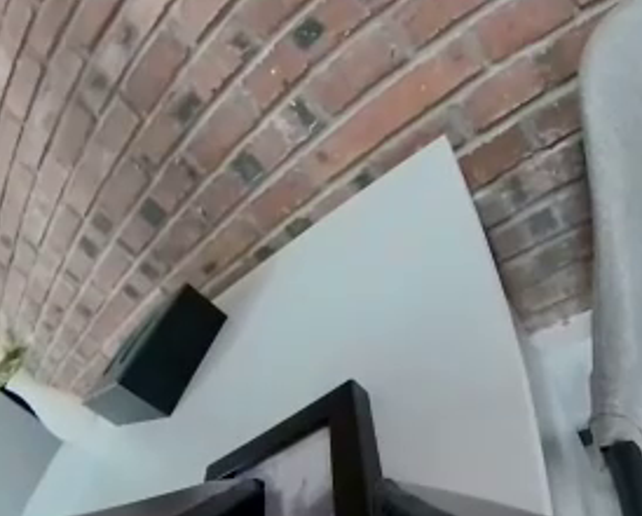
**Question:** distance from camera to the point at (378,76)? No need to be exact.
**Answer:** 397 mm

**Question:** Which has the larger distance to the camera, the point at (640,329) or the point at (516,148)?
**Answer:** The point at (516,148)

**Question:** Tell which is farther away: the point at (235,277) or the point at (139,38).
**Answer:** The point at (235,277)

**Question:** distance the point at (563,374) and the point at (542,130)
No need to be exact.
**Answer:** 459 mm

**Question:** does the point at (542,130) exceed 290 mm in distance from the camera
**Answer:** Yes

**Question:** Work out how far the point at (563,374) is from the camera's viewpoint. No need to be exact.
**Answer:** 578 mm

